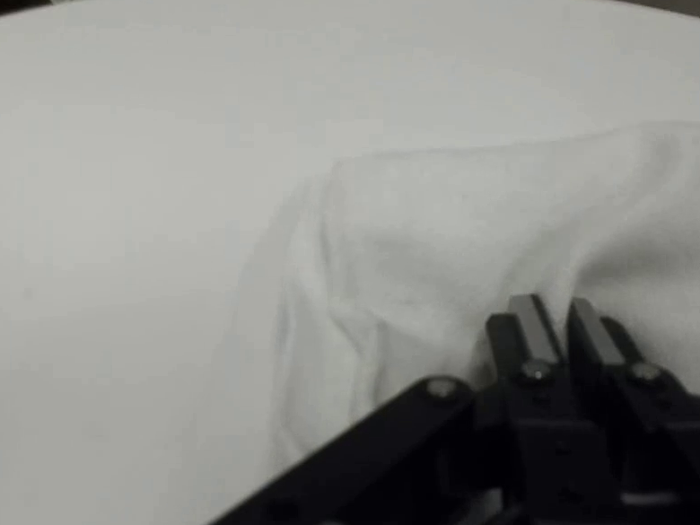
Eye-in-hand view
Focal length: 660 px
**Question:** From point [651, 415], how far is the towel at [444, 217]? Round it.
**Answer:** 8 cm.

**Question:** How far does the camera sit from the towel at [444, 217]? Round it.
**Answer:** 18 cm.

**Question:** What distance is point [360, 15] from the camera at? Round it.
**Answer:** 24 cm.

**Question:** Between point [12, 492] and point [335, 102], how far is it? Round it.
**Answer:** 15 cm.

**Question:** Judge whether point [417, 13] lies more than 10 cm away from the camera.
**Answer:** Yes.

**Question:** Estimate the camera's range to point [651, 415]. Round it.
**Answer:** 11 cm.

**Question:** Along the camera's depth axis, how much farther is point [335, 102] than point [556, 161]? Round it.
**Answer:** 5 cm.

